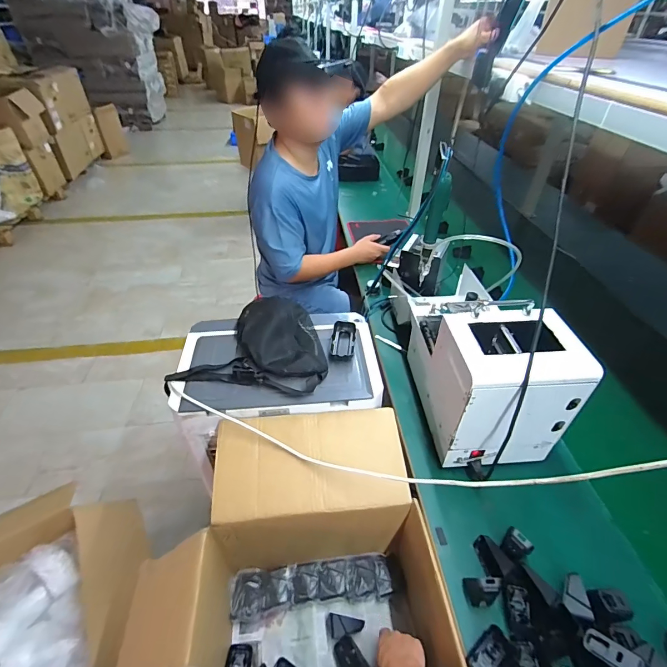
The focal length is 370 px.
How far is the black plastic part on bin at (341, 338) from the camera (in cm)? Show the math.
Endpoints: (346, 321), (340, 359)
True size ≈ 9.0 cm
Apparent size = √((346 - 340)² + (359 - 321)²) = 38 px
Depth = focal length × true size / apparent size = 370 × 9.0 / 38 = 87.6 cm
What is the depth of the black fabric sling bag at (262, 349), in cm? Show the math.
Endpoints: (165, 376), (325, 377)
True size ≈ 37.0 cm
Apparent size = √((325 - 165)² + (377 - 376)²) = 160 px
Depth = focal length × true size / apparent size = 370 × 37.0 / 160 = 85.6 cm
